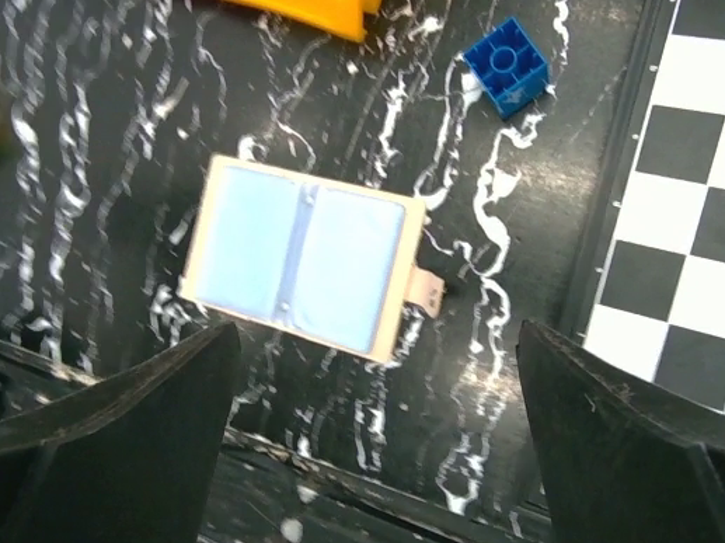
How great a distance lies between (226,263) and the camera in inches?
15.16

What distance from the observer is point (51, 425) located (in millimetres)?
81

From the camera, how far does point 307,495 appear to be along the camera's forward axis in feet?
1.223

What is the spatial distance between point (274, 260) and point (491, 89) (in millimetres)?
176

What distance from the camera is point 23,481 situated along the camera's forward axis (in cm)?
6.4

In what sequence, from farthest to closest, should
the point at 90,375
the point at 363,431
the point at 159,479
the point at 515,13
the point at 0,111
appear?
the point at 0,111 > the point at 90,375 > the point at 363,431 > the point at 515,13 > the point at 159,479

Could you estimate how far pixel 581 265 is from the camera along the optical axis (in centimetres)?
28.7

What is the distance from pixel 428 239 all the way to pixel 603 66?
13.9 cm

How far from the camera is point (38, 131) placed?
452 mm

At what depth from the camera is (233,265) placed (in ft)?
1.256

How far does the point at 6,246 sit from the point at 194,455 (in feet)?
1.445

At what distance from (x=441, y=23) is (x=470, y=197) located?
109 millimetres

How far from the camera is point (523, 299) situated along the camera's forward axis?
1.041ft

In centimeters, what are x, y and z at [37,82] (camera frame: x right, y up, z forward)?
(-26.6, 15.5, 45.3)

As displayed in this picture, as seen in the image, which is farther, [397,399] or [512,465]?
[397,399]

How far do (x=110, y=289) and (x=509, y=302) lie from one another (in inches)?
11.80

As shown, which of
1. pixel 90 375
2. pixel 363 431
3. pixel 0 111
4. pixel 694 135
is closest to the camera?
pixel 694 135

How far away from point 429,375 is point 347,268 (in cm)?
8.4

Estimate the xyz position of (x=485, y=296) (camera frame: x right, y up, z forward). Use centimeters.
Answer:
(7.4, -1.5, 32.6)

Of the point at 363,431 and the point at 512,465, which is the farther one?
the point at 363,431

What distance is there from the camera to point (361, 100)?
352 millimetres

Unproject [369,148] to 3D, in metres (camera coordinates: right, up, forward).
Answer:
(0.005, 0.079, 0.351)

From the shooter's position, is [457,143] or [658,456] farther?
[457,143]
